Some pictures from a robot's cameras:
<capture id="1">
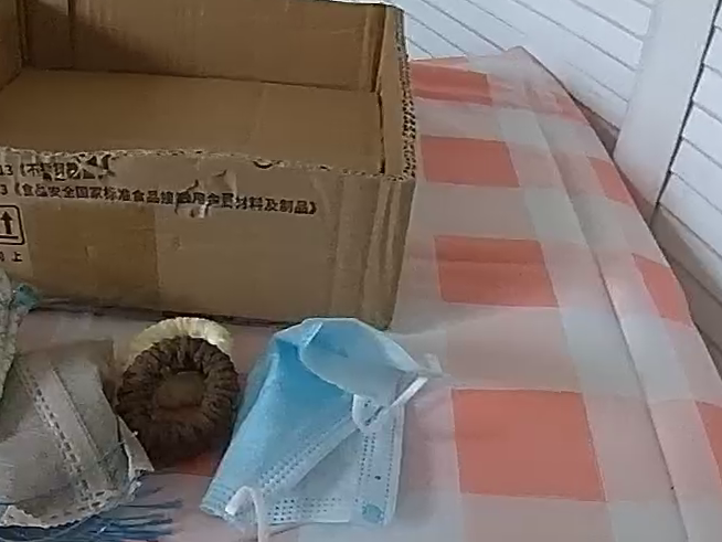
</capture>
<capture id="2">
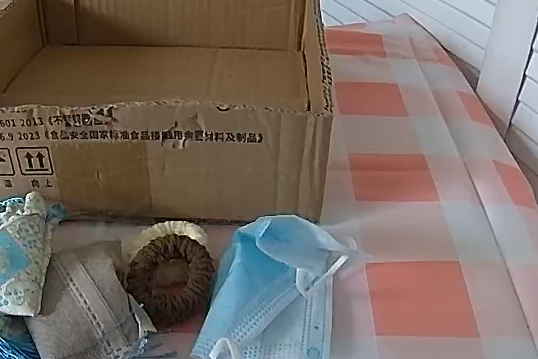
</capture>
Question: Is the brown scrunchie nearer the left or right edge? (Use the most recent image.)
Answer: left

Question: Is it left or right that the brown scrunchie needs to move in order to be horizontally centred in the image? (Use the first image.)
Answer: right

